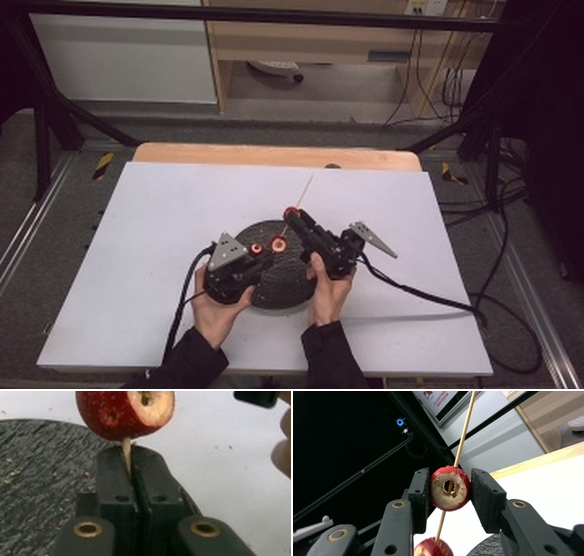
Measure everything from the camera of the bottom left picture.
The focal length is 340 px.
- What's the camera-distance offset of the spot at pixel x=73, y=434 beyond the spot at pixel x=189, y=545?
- 0.185 metres.
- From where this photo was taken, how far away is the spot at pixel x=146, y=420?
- 0.082 metres.
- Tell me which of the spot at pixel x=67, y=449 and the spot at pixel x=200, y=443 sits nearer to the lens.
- The spot at pixel x=67, y=449.
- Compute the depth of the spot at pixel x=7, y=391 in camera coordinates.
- 0.301 metres.
